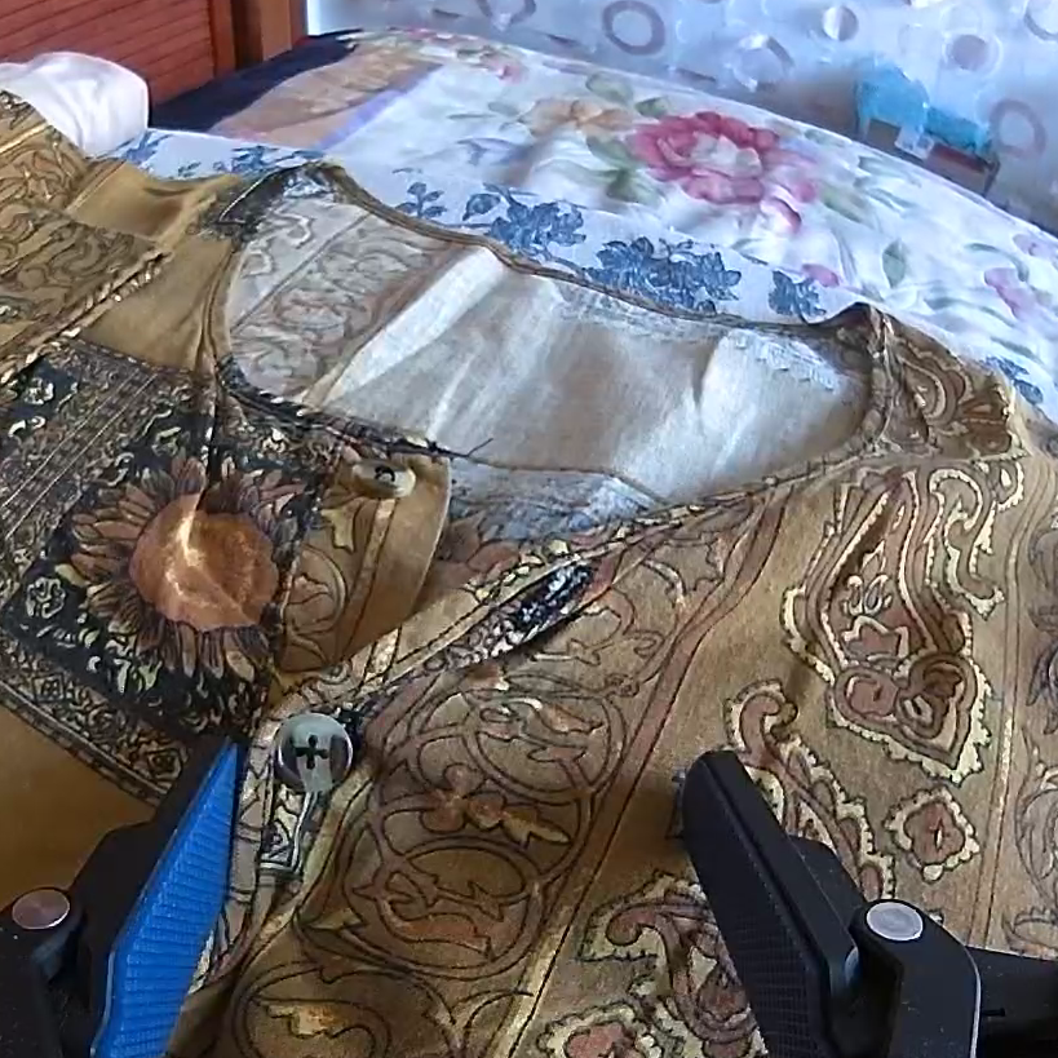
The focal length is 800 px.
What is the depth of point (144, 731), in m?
0.119
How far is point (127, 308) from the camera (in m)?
0.195
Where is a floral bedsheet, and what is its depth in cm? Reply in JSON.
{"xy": [684, 186], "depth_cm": 82.1}
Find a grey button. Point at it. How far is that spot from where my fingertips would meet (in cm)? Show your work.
Where the fingertips would meet: at (473, 769), depth ≈ 12.9 cm
Grey button: at (315, 751), depth ≈ 11.2 cm
Forward = object depth - fingertip depth = 11.2 - 12.9 = -1.7 cm
Right of the fingertips ≈ -2.3 cm
Down from the fingertips ≈ -0.7 cm
Straight-line distance = √(forward² + right² + down²) = √((-1.7)² + (-2.3)² + (-0.7)²) = 2.9 cm
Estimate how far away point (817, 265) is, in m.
0.741
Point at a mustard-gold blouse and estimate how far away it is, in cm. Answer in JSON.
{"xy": [619, 729], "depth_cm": 12.2}
